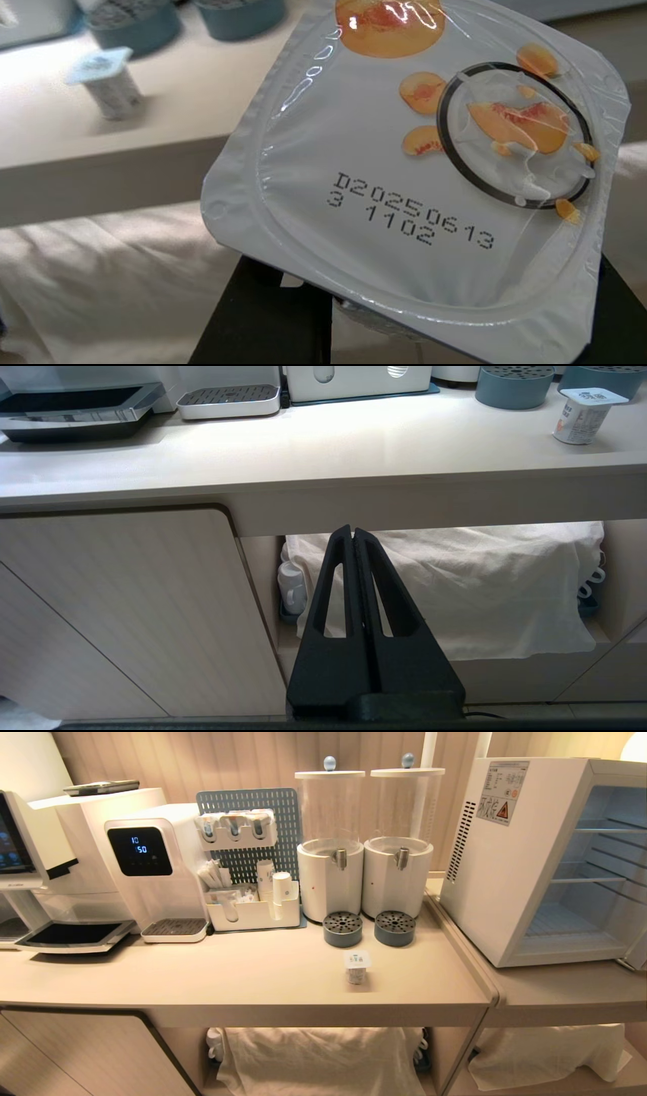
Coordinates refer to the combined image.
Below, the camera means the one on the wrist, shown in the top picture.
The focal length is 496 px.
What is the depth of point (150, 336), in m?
0.92
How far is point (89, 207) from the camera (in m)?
0.59
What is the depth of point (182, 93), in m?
0.60
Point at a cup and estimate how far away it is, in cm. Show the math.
Pixel: (106, 86)
Opposite edges: (96, 52), (110, 119)
Size in the image = sqrt((110 - 96)^2 + (119 - 52)^2) = 68 px
Actual size: about 7.8 cm
Distance from the camera = focal length * actual size / size in the image = 496 * 7.8 / 68 = 56.9 cm
